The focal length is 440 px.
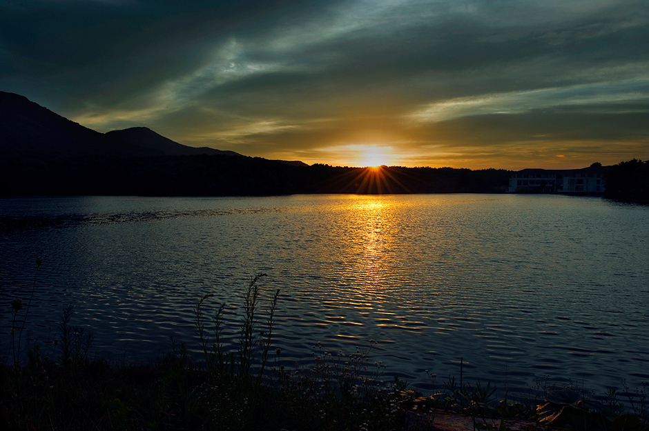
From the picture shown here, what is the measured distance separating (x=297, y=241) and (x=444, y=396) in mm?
24175

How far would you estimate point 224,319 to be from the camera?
12.1m

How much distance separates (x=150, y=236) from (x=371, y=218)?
31425 millimetres

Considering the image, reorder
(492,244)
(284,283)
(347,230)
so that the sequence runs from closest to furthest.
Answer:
(284,283) < (492,244) < (347,230)

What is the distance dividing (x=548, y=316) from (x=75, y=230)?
36305 mm

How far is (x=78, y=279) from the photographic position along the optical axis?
1789 centimetres

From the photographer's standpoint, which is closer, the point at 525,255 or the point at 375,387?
the point at 375,387

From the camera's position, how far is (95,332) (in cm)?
1119

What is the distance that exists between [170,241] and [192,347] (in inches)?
867

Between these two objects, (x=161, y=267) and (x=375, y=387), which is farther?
(x=161, y=267)

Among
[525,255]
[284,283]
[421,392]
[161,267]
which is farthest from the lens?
[525,255]

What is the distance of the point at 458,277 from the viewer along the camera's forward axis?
18.4 m

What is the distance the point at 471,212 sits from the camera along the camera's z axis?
69.4 metres

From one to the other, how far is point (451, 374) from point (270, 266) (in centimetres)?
1351

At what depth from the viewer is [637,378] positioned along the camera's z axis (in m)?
8.38

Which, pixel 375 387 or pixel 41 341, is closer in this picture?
pixel 375 387

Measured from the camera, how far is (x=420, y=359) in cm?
936

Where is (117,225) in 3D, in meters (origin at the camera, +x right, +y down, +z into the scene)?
(-19.87, 0.93, 41.88)

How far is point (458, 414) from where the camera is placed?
18.6 ft

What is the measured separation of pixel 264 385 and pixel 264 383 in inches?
10.7

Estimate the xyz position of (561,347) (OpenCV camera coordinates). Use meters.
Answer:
(5.52, 3.07, 10.15)

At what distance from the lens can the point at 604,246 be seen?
28562 millimetres

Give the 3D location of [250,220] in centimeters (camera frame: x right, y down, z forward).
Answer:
(-854, 56, 5016)
